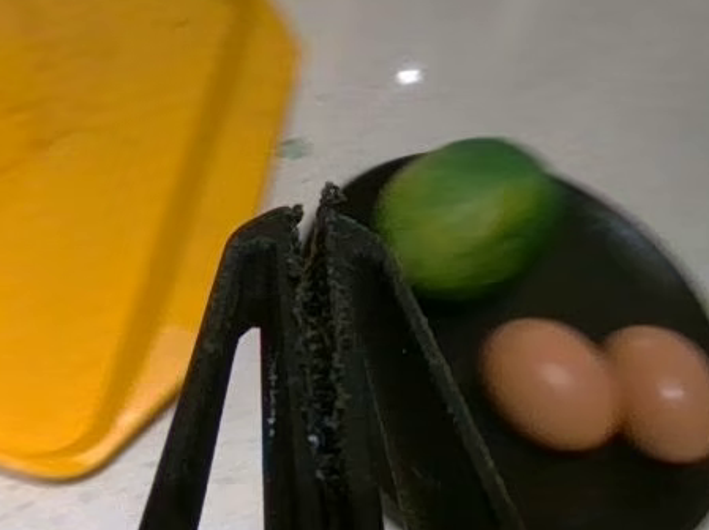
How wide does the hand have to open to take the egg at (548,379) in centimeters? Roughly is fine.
4
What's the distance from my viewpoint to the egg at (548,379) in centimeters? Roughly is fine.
40
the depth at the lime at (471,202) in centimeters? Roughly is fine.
40
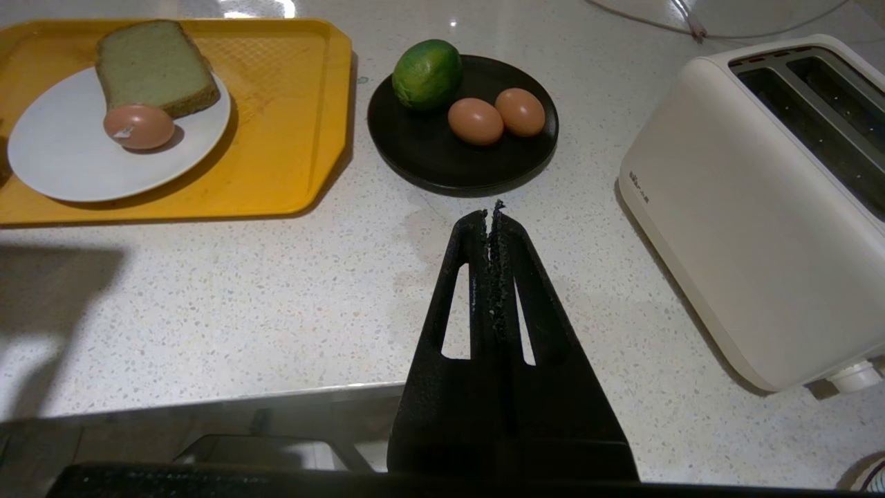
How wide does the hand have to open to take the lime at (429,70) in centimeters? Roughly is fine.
7
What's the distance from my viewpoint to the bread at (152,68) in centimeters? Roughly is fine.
47
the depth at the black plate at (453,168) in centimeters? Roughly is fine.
45
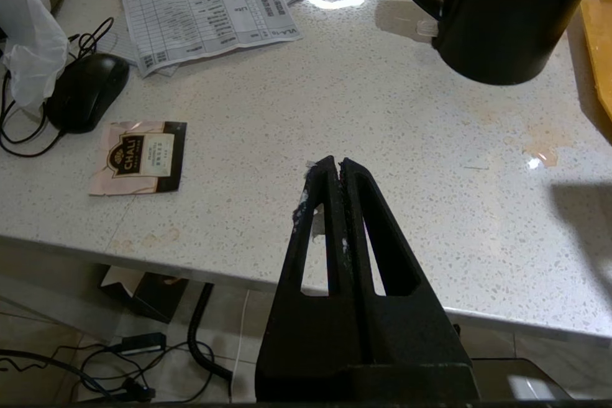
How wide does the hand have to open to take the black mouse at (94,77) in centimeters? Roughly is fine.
6
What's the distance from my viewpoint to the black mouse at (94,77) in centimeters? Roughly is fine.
44
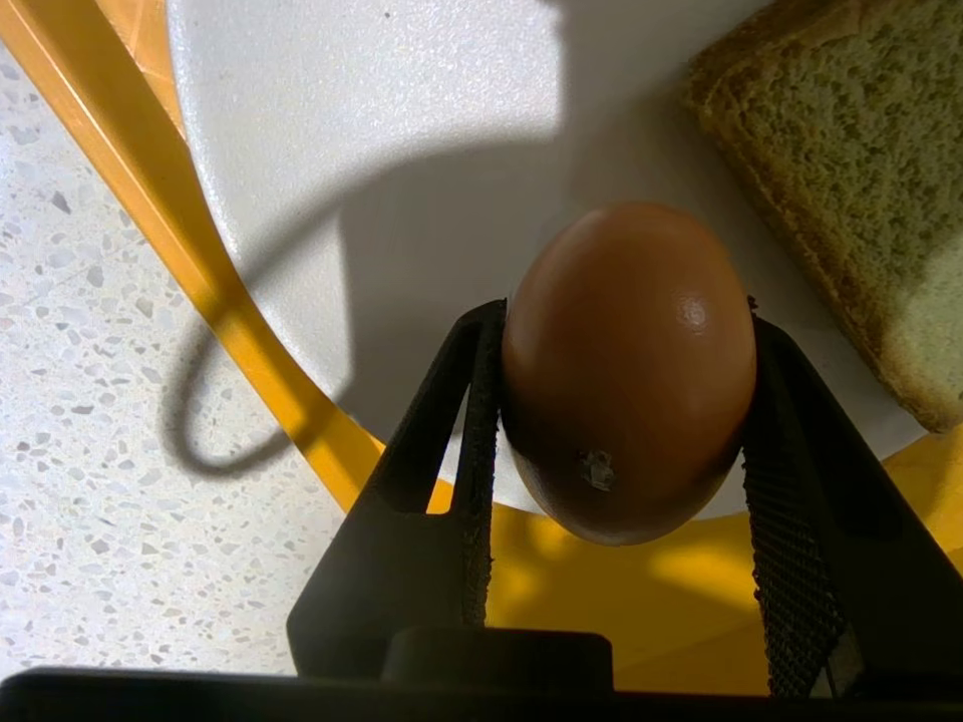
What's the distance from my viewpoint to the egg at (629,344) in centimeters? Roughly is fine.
9
